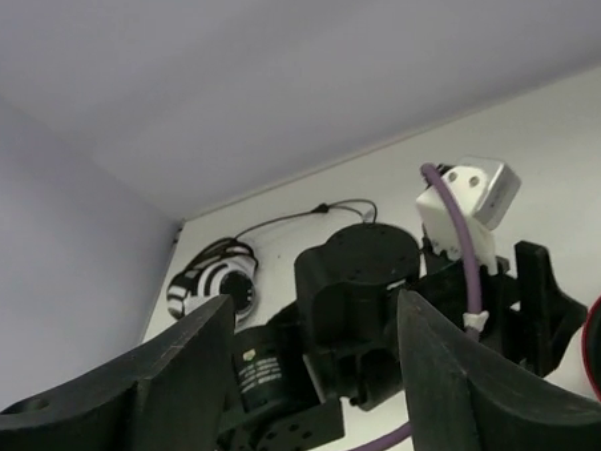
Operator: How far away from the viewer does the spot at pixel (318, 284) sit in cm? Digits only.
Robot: 28.1
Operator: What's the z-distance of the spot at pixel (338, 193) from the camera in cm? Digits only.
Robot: 83.9
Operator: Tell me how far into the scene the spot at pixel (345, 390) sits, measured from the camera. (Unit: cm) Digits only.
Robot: 31.1
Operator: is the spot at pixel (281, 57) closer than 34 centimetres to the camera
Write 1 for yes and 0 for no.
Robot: 0
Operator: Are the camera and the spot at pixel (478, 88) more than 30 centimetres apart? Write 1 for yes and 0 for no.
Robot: 1
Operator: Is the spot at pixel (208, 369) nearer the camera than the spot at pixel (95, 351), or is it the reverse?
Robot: spot at pixel (208, 369)
